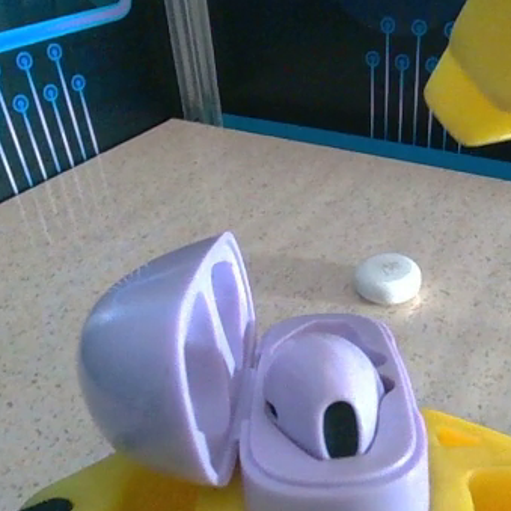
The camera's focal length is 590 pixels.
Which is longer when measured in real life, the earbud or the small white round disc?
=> small white round disc
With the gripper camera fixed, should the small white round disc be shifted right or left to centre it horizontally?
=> left
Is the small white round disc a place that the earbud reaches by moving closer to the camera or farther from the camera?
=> farther
